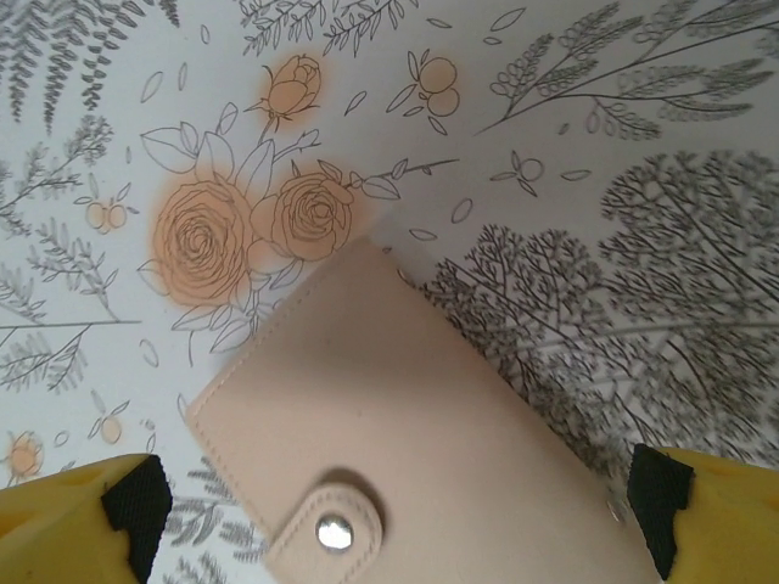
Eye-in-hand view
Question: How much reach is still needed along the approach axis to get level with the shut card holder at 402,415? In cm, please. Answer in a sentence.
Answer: I'd say 2.5 cm.

